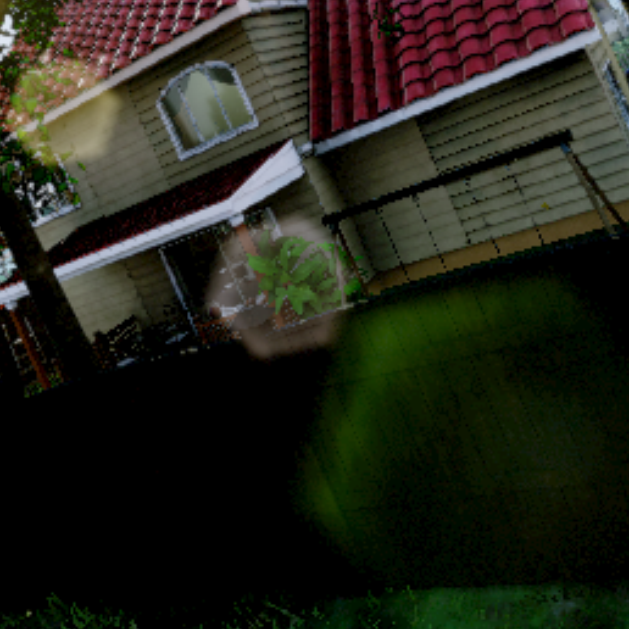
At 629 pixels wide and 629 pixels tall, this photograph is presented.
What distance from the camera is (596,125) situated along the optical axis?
14137mm

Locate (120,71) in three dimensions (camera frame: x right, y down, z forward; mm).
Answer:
(-3929, -4994, 15064)

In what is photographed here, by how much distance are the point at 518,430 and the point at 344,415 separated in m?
1.24

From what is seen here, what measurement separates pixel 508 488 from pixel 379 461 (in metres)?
0.92

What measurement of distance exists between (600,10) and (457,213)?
23.5ft

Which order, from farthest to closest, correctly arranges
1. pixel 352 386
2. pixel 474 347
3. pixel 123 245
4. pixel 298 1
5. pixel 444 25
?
pixel 298 1, pixel 444 25, pixel 123 245, pixel 352 386, pixel 474 347

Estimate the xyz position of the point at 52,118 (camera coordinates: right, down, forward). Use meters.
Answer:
(-5.74, -4.33, 16.08)

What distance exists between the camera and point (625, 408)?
5.68 metres

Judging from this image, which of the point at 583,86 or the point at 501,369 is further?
the point at 583,86

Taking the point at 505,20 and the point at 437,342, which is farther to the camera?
the point at 505,20

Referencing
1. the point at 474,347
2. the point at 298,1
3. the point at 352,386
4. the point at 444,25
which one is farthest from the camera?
the point at 298,1

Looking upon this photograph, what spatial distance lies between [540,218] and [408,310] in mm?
9870

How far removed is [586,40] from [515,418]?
30.8 feet

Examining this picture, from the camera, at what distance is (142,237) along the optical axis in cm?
1309

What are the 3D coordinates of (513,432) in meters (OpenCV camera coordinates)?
(1.31, 0.75, 6.02)

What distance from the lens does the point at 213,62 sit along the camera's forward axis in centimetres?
1480

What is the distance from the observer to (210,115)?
1859 cm

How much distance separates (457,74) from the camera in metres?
14.2

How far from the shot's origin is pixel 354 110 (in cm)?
1501

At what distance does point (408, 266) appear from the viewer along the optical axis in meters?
16.3

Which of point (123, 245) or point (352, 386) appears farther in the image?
point (123, 245)

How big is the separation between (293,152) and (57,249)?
215 inches

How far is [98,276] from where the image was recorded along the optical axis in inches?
702
